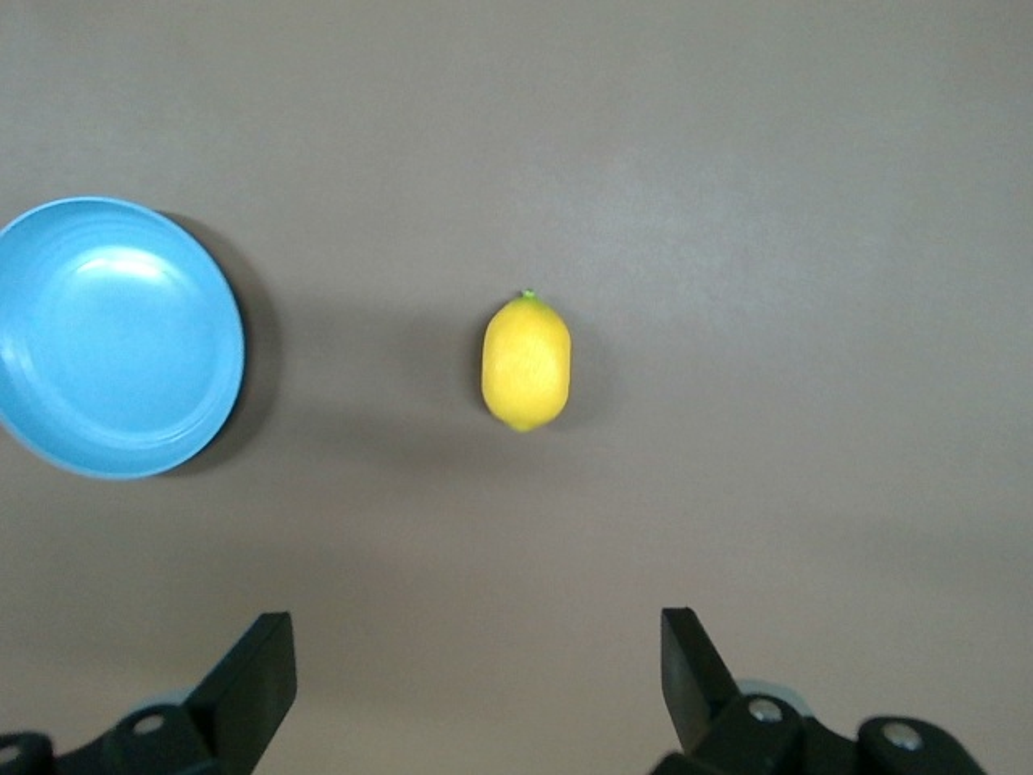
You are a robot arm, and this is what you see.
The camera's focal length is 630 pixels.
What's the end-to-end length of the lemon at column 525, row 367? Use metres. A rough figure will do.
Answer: About 0.09m.
